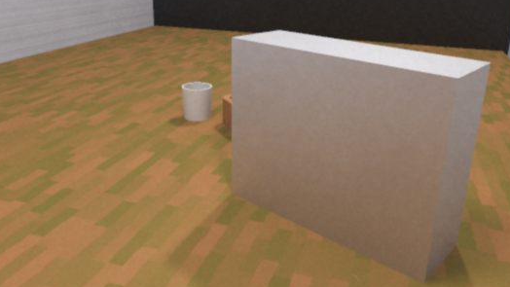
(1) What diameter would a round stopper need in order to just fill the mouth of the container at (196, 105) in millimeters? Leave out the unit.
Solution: 31
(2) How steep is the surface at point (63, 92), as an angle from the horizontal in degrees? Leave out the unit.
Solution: 0
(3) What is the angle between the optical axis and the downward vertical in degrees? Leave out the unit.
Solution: 68
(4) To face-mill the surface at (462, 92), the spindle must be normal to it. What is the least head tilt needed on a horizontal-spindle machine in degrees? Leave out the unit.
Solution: 0
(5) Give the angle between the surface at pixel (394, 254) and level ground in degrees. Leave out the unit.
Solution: 90
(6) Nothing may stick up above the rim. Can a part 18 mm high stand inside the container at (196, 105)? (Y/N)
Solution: Y
